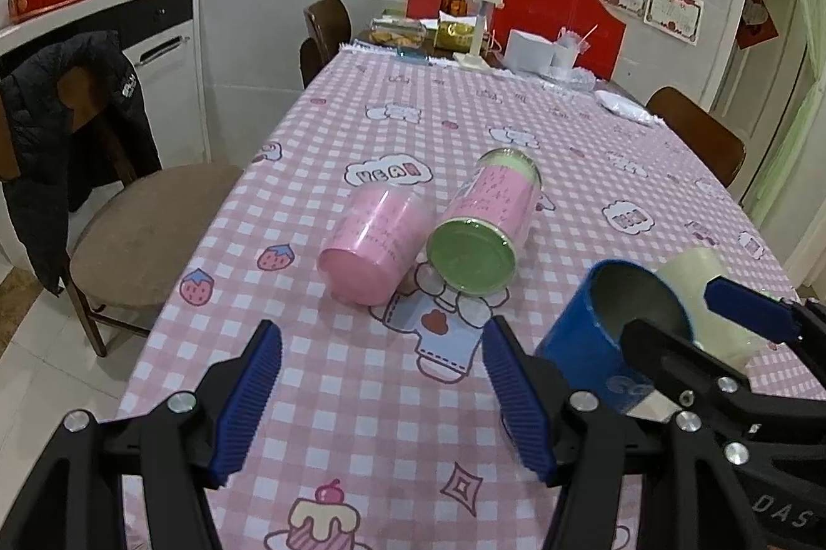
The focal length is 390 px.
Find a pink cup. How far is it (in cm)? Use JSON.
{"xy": [382, 233], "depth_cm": 24.9}
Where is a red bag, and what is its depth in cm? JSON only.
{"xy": [563, 2], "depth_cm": 89.8}
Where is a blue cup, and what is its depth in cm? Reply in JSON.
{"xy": [618, 292], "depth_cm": 16.6}
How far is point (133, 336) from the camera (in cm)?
92.7
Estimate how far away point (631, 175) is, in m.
0.495
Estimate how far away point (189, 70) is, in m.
1.272
